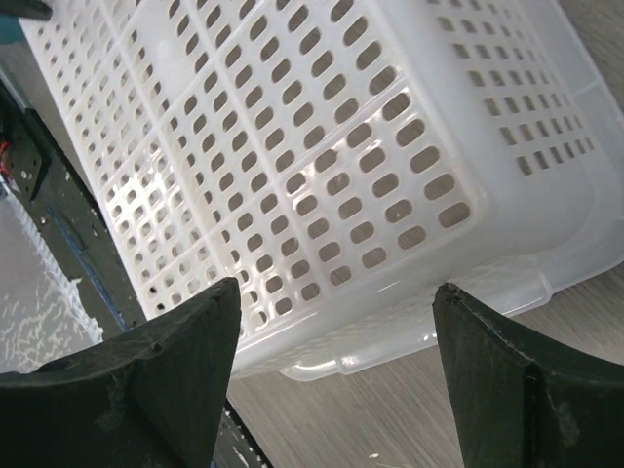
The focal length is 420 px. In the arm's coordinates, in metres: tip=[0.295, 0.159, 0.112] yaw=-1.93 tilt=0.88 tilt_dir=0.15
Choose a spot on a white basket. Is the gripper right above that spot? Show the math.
White basket: at (345, 151)
Where the gripper would land: (337, 289)
Gap right in the picture ≈ 0.005 m
Gap up in the picture ≈ 0.048 m
Picture right, in the arm's axes = (cos(yaw), sin(yaw)) = (cos(-1.93), sin(-1.93)) = (-0.352, -0.936)
Picture up, in the arm's axes = (-sin(yaw), cos(yaw)) = (0.936, -0.352)
Move = gap right × picture right + gap up × picture up = 0.005 × (-0.352, -0.936) + 0.048 × (0.936, -0.352) = (0.043, -0.022) m
Target = tip + move = (0.295, 0.159) + (0.043, -0.022) = (0.338, 0.137) m
Distance to move = √(0.043² + (-0.022)²) = 0.048 m
Lined up (within 0.02 m)? 0.048 ≥ 0.02, so no
